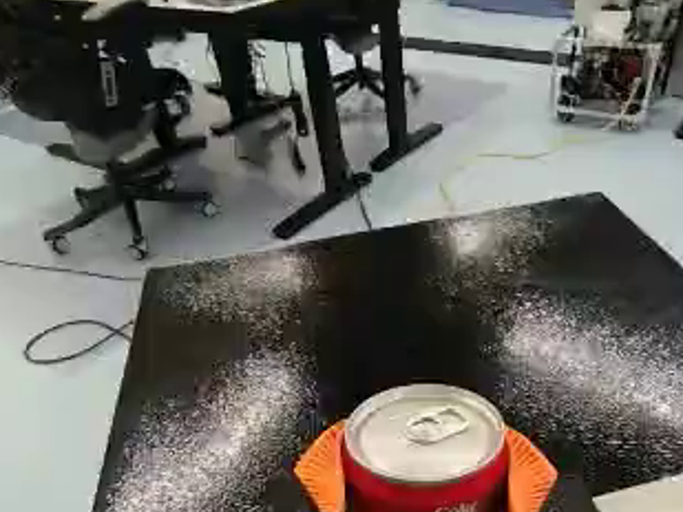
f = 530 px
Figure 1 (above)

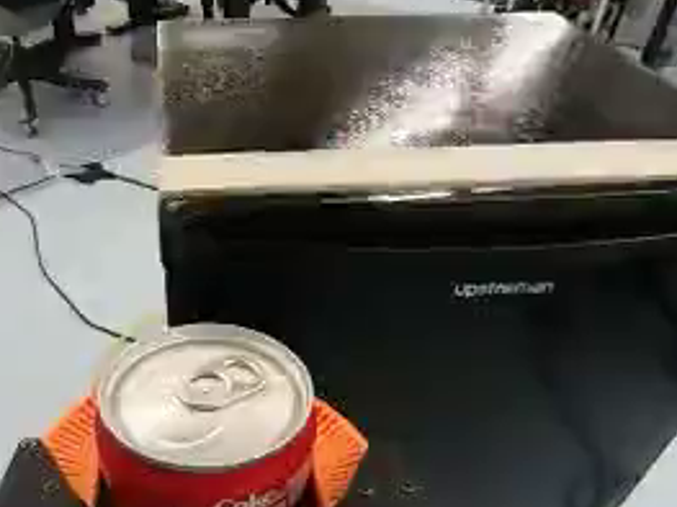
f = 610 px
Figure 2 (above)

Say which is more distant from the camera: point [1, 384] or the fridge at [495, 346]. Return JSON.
{"result": "point [1, 384]"}
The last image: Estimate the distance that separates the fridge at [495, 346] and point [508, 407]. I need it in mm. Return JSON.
{"result_mm": 81}
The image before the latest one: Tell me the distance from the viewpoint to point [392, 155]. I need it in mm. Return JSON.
{"result_mm": 2664}
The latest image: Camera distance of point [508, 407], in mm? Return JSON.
{"result_mm": 550}
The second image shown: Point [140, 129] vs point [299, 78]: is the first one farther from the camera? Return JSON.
{"result": true}
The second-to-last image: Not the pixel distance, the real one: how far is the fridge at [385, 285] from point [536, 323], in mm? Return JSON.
{"result_mm": 141}
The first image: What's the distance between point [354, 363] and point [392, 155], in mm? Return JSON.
{"result_mm": 2341}
